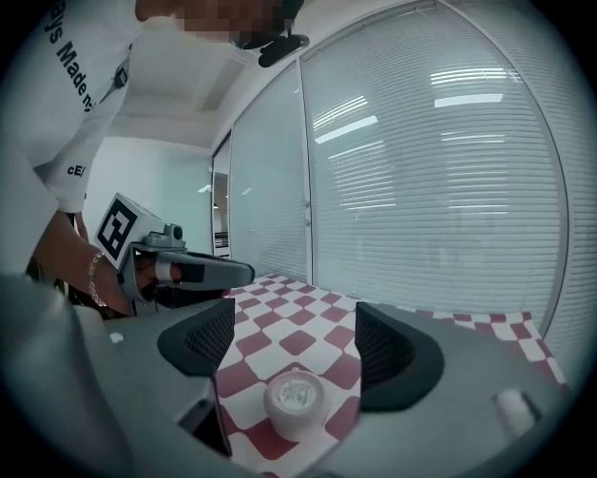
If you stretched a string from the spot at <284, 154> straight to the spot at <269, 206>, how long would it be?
Approx. 397mm
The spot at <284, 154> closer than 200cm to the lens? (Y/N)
Y
